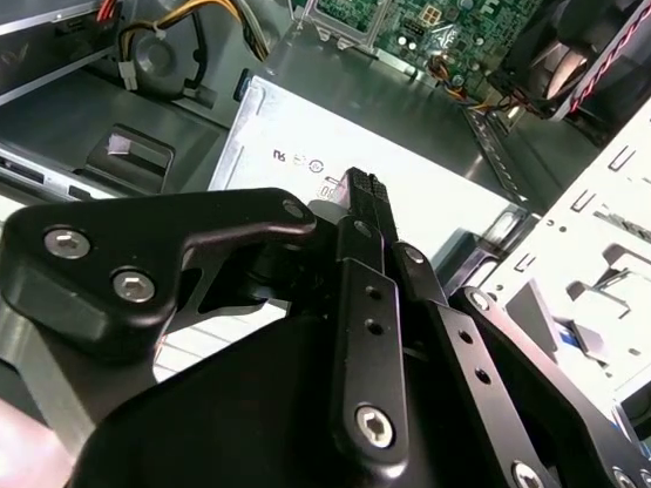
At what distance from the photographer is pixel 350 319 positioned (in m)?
0.083

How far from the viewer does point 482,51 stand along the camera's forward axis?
30.4cm

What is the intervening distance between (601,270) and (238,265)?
404mm

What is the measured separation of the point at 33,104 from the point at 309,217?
0.243 metres

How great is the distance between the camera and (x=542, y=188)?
0.757ft

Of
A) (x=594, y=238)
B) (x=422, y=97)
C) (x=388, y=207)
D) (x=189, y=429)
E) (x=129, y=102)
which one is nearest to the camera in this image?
(x=189, y=429)

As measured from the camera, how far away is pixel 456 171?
0.688ft

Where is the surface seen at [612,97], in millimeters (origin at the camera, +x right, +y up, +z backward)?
(117, 59, -183)

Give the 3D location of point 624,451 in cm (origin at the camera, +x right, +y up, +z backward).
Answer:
(5.6, -3.9, -8.6)

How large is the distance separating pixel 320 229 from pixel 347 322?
0.044 m

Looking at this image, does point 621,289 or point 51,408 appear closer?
point 51,408

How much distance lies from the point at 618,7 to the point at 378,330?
189mm

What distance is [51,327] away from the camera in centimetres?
7.0

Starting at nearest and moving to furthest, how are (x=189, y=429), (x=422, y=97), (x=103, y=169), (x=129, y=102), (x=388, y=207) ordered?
(x=189, y=429) → (x=388, y=207) → (x=103, y=169) → (x=422, y=97) → (x=129, y=102)

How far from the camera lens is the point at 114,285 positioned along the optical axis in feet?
0.231

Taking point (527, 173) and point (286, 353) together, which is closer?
point (286, 353)

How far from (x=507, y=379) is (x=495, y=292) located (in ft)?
0.417

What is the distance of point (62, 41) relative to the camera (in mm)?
255

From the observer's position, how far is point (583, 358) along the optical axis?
41.4 centimetres

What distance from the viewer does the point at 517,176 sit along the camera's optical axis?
0.247 metres

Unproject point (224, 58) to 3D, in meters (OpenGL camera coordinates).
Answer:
(-0.072, 0.134, -0.329)

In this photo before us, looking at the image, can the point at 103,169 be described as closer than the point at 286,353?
No

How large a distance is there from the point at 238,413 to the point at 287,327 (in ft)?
0.076
